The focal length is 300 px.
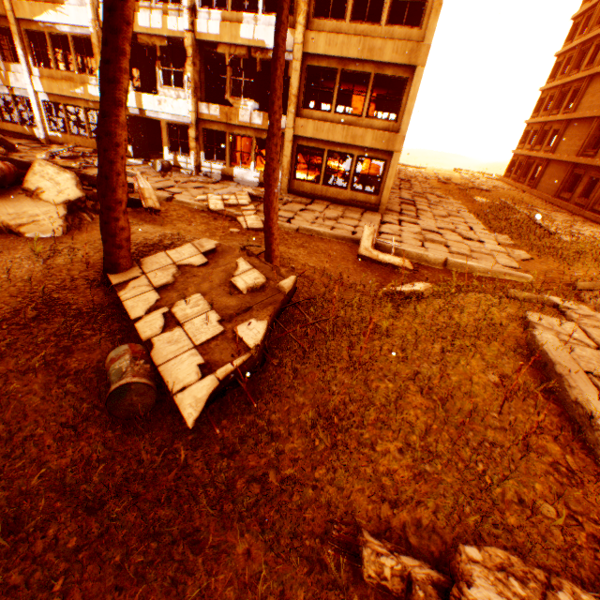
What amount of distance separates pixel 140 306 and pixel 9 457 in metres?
2.39

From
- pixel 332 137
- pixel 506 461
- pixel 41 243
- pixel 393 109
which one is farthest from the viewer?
pixel 393 109

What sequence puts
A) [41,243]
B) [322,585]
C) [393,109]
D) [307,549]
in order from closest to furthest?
1. [322,585]
2. [307,549]
3. [41,243]
4. [393,109]

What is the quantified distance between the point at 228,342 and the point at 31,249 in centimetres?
505

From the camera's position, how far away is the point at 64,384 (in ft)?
12.6

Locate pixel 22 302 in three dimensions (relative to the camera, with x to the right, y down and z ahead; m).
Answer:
(-4.51, 0.04, 4.86)

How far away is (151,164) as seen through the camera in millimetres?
16516

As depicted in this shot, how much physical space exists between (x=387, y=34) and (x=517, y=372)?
1371 centimetres

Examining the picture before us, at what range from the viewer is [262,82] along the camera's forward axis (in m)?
20.2

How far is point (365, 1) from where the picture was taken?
50.1 feet

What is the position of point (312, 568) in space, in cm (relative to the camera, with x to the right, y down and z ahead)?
(10, 223, 249)

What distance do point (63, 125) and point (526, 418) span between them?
104 feet

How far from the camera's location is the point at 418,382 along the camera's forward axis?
12.5 ft

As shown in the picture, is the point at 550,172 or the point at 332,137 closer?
the point at 332,137

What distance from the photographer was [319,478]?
299 cm

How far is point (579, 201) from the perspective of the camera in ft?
71.3

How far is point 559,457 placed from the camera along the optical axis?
10.5 ft

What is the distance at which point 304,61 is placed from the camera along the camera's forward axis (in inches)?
496

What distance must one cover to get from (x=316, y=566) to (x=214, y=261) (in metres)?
5.01

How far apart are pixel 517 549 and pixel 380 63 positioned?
1493 cm

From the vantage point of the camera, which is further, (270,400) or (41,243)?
(41,243)

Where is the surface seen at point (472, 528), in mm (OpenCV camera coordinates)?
(1438, 1898, 2494)

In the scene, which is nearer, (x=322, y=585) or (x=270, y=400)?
(x=322, y=585)
